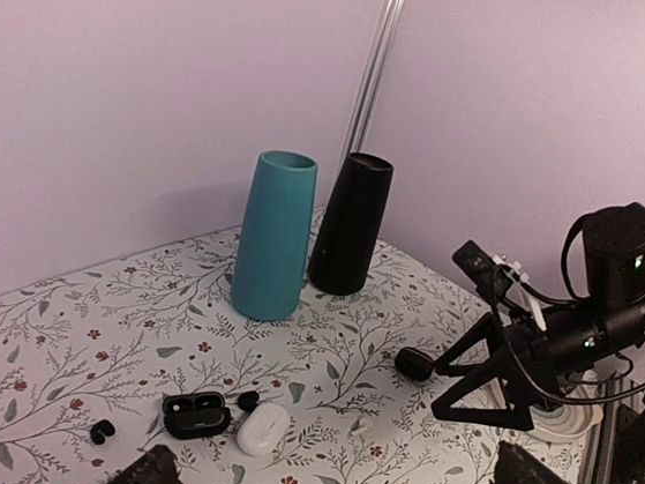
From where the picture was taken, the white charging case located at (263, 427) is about 358mm away.
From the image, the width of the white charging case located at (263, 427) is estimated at 39mm.
